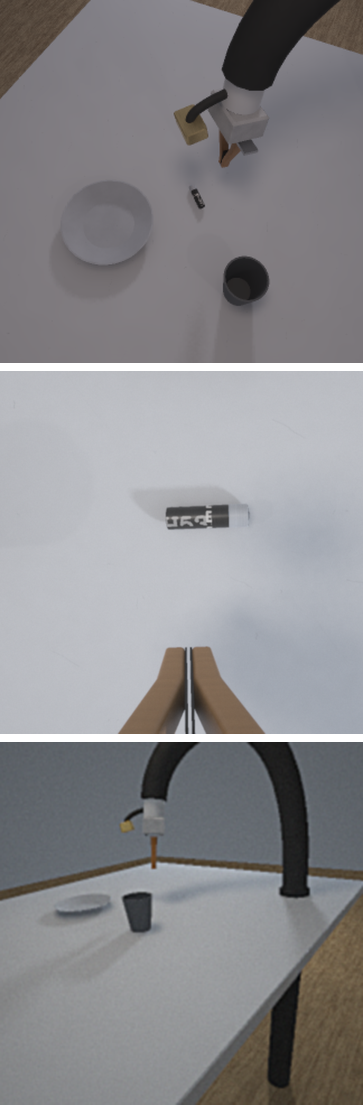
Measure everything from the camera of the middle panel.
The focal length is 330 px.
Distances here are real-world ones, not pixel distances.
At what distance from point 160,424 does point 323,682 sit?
202 millimetres

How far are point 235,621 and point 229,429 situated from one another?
124 millimetres

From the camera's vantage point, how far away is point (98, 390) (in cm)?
20.7

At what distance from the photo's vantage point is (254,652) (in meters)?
0.228

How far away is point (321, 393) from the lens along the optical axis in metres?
0.191

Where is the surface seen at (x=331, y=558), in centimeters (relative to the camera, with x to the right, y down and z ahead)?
(9.5, 0.4, 20.8)

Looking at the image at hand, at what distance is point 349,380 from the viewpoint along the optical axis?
187mm

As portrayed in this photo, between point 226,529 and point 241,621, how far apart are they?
0.208 feet

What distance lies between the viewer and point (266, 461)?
20.2 cm

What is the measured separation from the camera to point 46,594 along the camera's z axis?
239mm

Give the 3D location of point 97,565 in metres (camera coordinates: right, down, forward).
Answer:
(-0.057, 0.009, 0.230)

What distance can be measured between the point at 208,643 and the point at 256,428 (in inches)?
5.68

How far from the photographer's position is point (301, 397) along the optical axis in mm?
192

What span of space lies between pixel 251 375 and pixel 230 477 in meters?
0.060

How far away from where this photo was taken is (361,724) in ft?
0.748

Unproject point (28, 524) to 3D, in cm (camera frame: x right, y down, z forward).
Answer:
(-10.5, -1.9, 23.0)

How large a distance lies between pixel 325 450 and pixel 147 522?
119mm

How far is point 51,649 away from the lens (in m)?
0.247
